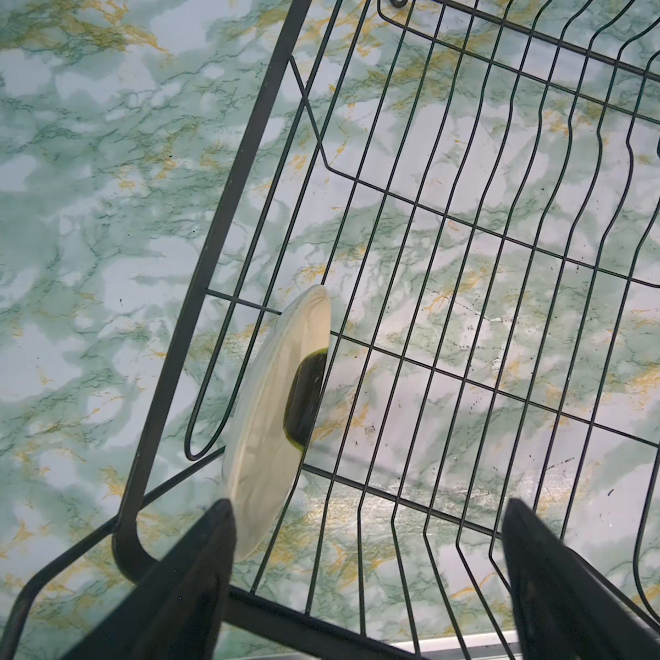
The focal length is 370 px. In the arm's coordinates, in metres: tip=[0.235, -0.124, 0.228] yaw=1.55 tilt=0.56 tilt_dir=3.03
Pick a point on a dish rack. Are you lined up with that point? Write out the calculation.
Dish rack: pixel (484, 227)
Where the gripper would land: (348, 398)
Error right in the picture ≈ 0.119 m
Error up in the picture ≈ 0.136 m
Picture right, in the arm's axes = (cos(yaw), sin(yaw)) = (cos(1.55), sin(1.55)) = (0.021, 1.000)
Picture up, in the arm's axes = (-sin(yaw), cos(yaw)) = (-1.000, 0.021)
Move = error right * picture right + error up * picture up = 0.119 * (0.021, 1.000) + 0.136 * (-1.000, 0.021) = (-0.134, 0.122) m
New position = tip + move = (0.235, -0.124) + (-0.134, 0.122) = (0.101, -0.002) m
Distance to move = sqrt((-0.134)^2 + 0.122^2) = 0.181 m
Lined up (within 0.02 m)? 0.181 >= 0.02, so no
